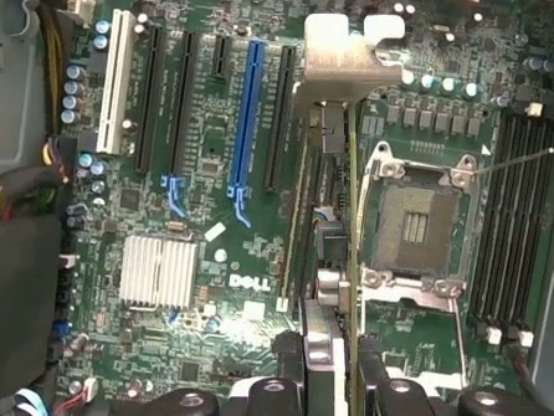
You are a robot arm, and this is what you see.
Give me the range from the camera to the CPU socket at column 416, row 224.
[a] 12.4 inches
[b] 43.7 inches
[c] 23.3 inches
a
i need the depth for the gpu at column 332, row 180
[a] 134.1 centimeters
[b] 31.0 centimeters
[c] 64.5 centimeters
b
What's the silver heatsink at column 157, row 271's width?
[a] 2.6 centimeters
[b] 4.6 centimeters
b
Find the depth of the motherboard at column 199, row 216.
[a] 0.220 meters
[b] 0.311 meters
b
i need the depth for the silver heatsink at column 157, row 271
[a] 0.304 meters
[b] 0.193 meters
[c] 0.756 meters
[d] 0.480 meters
a
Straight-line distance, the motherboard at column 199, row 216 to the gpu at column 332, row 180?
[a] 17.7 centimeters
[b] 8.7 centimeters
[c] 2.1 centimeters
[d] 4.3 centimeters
b
